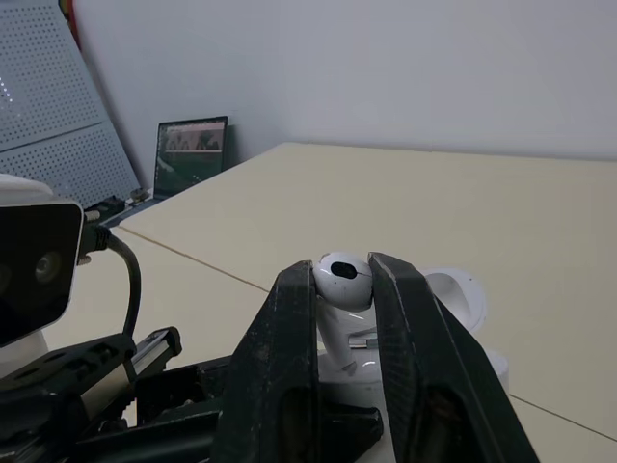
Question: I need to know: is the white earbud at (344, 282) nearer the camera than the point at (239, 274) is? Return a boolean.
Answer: True

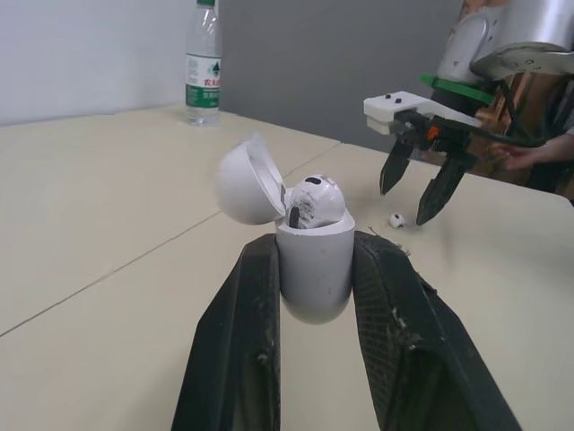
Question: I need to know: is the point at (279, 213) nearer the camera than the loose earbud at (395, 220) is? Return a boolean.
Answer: True

